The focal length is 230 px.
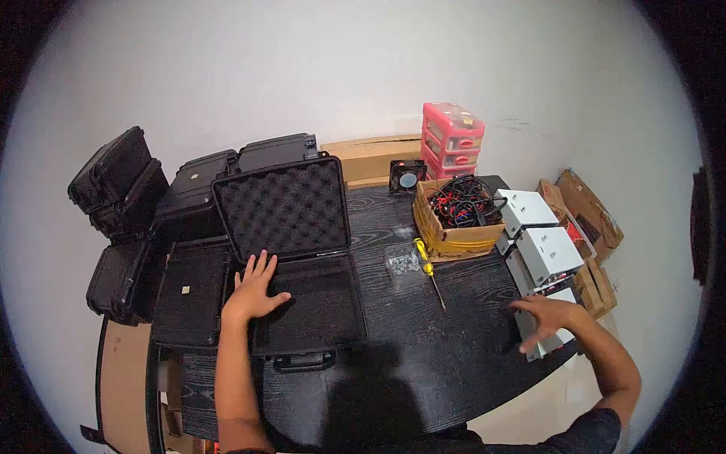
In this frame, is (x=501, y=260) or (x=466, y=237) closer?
(x=466, y=237)

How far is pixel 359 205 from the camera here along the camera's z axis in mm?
784

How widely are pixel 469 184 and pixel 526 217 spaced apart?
0.20 m

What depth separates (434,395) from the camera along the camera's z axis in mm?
386

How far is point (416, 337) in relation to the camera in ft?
1.59

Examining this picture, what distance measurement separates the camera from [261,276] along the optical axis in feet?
1.48

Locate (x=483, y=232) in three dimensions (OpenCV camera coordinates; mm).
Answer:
(305, 14, 532)

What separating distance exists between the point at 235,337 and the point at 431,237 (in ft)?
1.65

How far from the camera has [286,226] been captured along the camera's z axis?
48.8 centimetres

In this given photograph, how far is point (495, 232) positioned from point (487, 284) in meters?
0.14

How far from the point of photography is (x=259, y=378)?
1.297ft

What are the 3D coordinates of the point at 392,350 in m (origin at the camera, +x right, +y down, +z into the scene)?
(0.067, 0.273, 0.465)

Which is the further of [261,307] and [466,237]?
[466,237]

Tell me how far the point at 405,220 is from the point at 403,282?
22.2cm

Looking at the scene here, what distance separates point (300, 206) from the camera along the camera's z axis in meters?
0.47

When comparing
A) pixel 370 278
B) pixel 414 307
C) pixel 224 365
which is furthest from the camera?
pixel 370 278

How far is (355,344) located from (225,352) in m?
0.28

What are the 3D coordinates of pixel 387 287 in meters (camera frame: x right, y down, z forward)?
(0.062, 0.154, 0.578)

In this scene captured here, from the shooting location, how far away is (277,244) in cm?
50.6

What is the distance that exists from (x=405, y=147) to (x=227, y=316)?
104.4 centimetres

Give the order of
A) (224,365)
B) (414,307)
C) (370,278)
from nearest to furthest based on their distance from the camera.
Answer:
(224,365), (414,307), (370,278)

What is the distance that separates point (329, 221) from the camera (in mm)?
501
